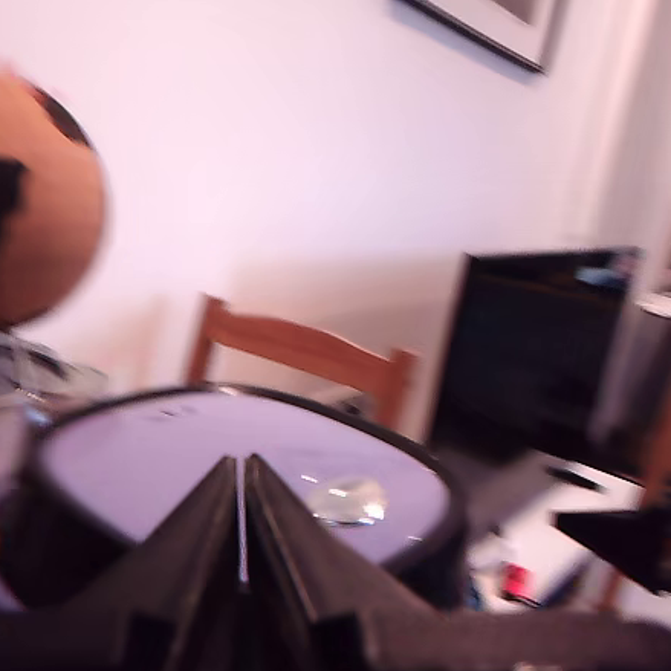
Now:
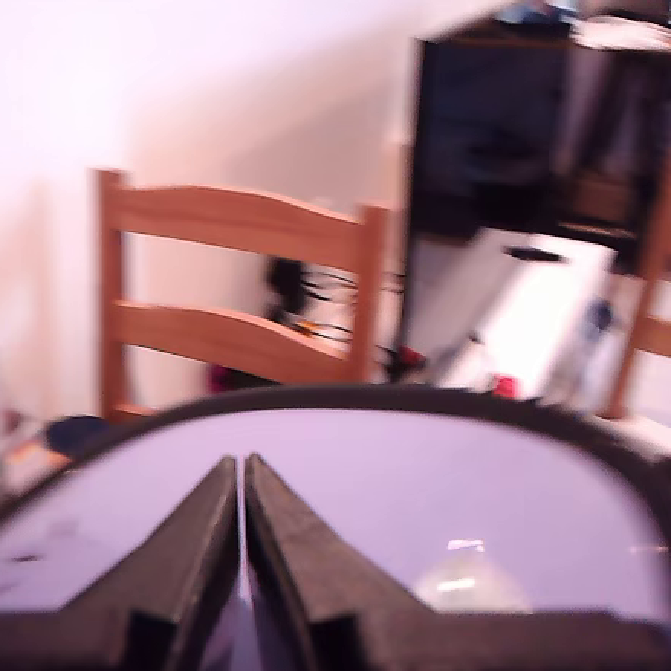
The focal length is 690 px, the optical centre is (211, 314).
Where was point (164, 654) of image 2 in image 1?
on the gripper
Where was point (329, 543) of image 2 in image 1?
on the gripper
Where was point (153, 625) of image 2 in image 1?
on the gripper
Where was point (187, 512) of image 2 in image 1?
on the gripper
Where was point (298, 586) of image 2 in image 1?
on the gripper
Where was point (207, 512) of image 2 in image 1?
on the gripper
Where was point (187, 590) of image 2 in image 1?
on the gripper
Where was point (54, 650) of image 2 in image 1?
on the gripper
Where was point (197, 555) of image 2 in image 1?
on the gripper
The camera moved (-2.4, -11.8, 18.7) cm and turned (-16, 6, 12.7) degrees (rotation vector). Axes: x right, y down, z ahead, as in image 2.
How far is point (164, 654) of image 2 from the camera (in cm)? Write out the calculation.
Same point in image 1: it moves with the camera, so can't triangulate
Depth ≈ 6.9 cm
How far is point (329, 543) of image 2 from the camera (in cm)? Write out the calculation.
Same point in image 1: it moves with the camera, so can't triangulate
Depth ≈ 9.4 cm
